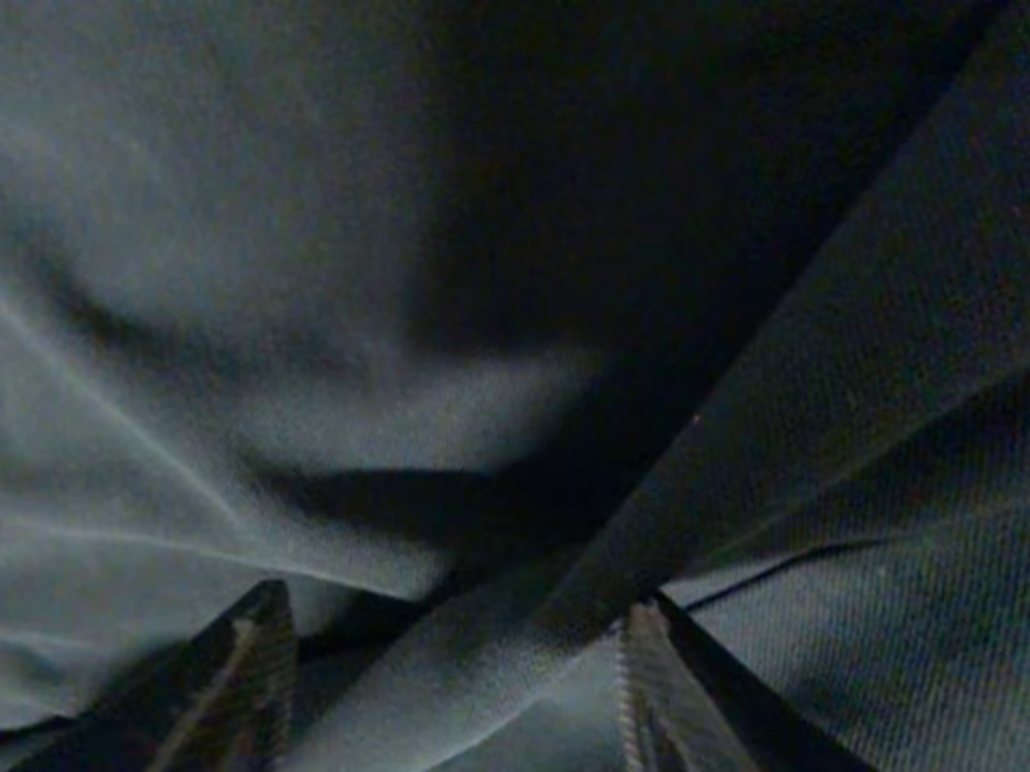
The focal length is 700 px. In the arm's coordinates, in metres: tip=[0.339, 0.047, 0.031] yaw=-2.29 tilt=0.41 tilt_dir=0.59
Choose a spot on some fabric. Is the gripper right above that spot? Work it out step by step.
Fabric: pixel (479, 314)
Going straight down, the gripper lands at: (536, 514)
Error right in the picture: about -0.012 m
Error up in the picture: about 0.036 m
Picture right, in the arm's axes = (cos(yaw), sin(yaw)) = (cos(-2.29), sin(-2.29)) = (-0.659, -0.752)
Picture up, in the arm's axes = (-sin(yaw), cos(yaw)) = (0.752, -0.659)
Move = error right * picture right + error up * picture up = -0.012 * (-0.659, -0.752) + 0.036 * (0.752, -0.659) = (0.035, -0.015) m
Goal = tip + move = (0.339, 0.047) + (0.035, -0.015) = (0.374, 0.032) m
Length of the move = sqrt(0.035^2 + (-0.015)^2) = 0.038 m
Lined up (within 0.02 m)? 0.038 >= 0.02, so no
